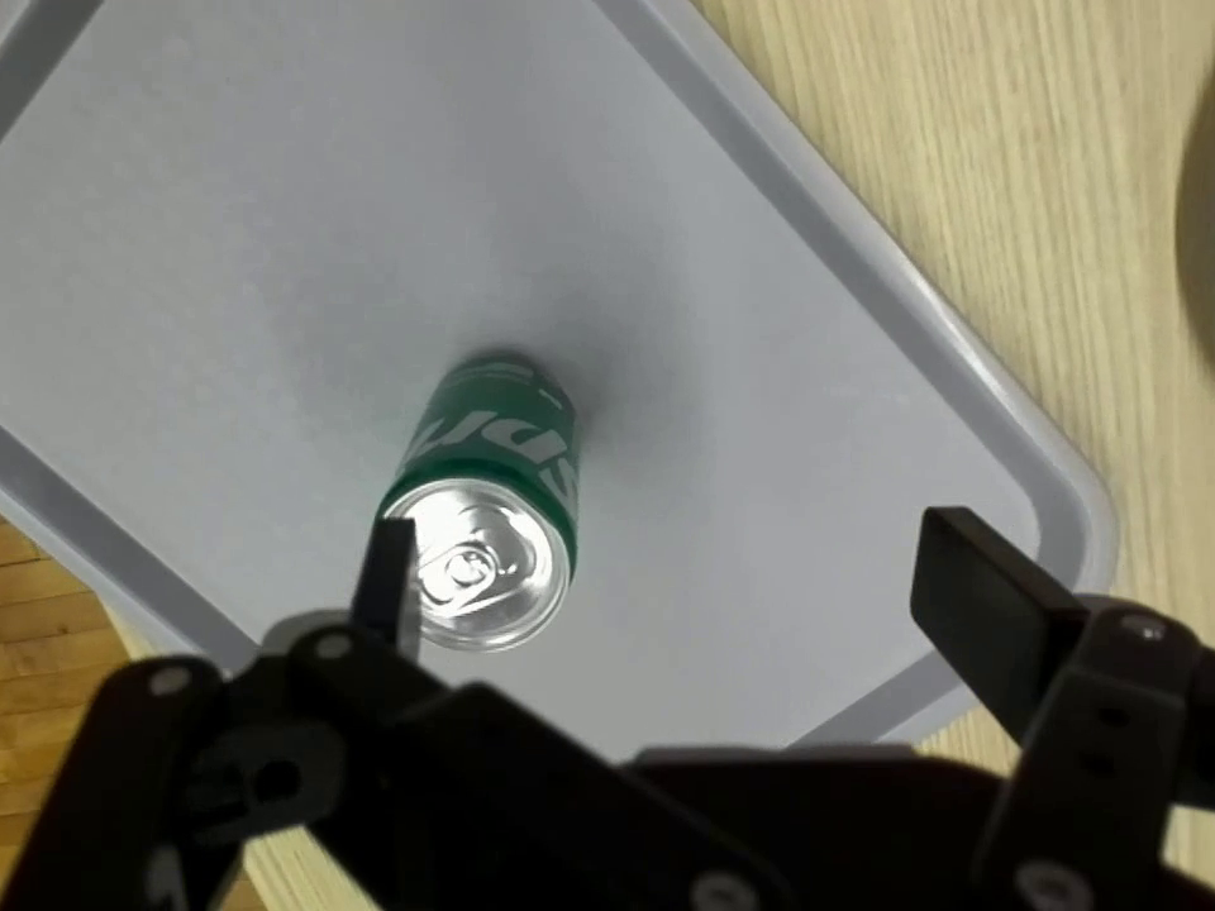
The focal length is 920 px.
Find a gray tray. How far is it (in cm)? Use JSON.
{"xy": [236, 204], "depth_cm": 32.3}
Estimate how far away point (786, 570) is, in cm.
35.4
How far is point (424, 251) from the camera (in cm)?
32.2
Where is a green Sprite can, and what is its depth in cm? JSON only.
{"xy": [482, 489], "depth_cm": 23.8}
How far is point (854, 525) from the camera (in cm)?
34.5
